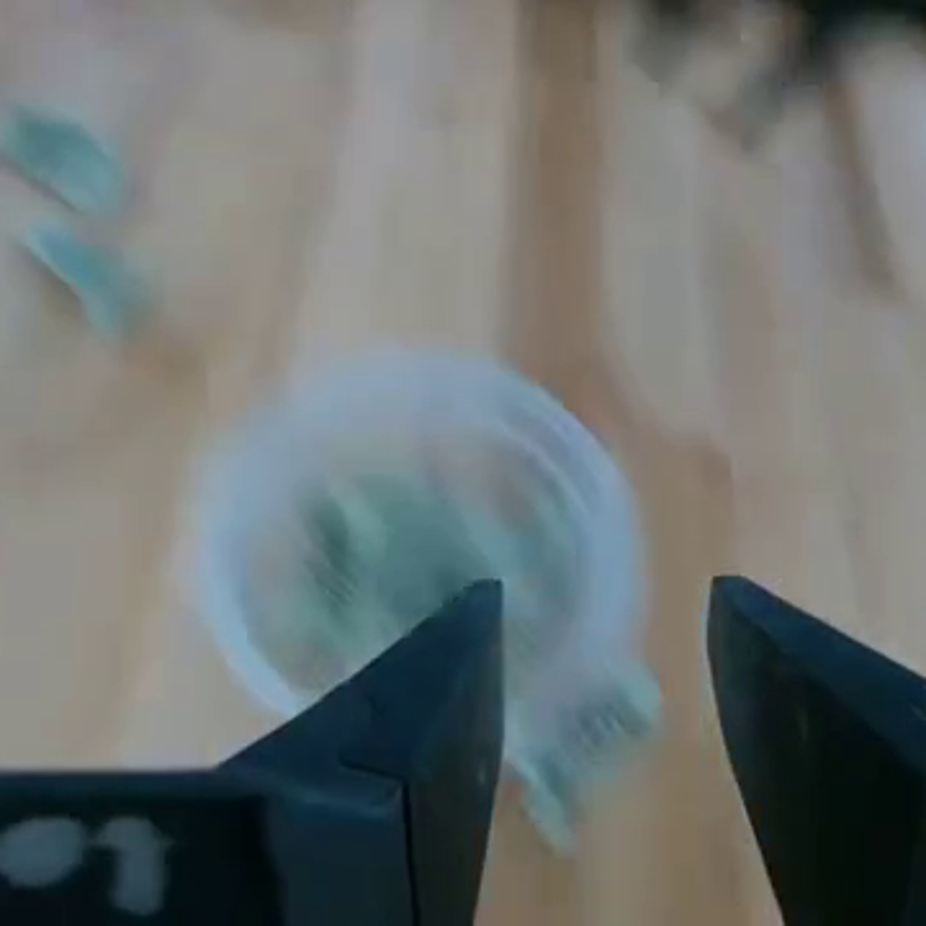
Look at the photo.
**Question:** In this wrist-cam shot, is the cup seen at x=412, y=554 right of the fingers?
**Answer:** nope

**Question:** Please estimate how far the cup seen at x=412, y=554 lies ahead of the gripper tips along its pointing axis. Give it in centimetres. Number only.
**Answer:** 11.6

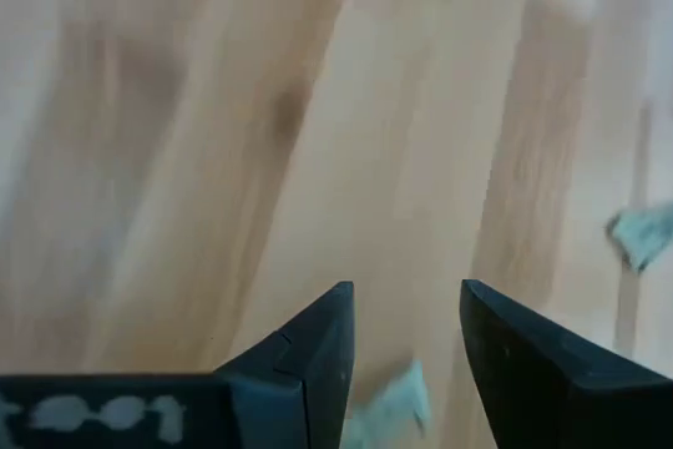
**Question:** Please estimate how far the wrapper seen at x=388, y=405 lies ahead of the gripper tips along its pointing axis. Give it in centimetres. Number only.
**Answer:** 2.7

